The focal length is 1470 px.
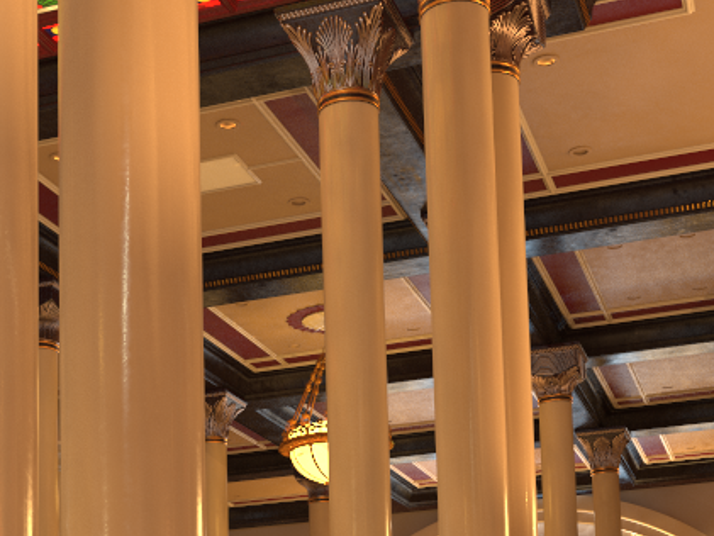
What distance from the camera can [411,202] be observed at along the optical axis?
11992 millimetres

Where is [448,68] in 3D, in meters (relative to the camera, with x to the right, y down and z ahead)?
(0.43, -0.97, 7.90)

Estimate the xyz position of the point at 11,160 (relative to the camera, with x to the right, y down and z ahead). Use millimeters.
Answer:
(-653, -197, 2839)

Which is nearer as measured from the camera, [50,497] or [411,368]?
[50,497]

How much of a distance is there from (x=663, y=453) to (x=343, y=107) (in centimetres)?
1499

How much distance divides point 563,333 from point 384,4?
26.0 feet

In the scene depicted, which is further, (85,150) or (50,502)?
(50,502)

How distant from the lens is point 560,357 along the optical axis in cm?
1577

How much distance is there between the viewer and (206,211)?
12732 millimetres

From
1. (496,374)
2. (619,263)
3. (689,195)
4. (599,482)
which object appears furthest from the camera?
(599,482)

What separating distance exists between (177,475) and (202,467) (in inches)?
4.6

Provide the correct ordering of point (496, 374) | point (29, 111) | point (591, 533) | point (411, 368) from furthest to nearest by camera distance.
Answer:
point (591, 533) > point (411, 368) > point (496, 374) > point (29, 111)

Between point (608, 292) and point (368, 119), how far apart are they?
6870mm

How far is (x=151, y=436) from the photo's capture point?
340cm

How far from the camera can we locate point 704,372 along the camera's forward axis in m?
18.4

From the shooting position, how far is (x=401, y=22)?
9.28 meters

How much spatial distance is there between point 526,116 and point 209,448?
22.4 ft

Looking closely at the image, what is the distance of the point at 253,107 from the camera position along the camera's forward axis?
11004mm

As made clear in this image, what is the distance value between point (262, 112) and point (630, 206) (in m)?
3.41

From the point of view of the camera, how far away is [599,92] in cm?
1111

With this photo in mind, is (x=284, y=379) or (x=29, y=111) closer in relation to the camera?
(x=29, y=111)

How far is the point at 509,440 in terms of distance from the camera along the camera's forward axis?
8060mm

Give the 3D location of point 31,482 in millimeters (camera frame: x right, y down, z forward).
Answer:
(-600, 388, 2696)
